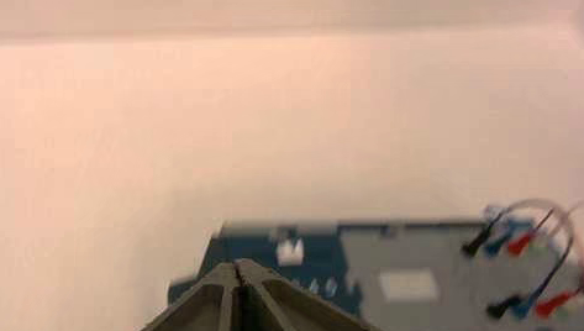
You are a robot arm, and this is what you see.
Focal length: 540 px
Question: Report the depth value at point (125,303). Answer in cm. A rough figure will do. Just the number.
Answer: 46

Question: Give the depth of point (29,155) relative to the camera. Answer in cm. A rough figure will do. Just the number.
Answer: 52

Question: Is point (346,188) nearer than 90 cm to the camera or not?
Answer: Yes.

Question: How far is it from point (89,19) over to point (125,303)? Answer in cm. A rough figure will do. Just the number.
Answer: 35

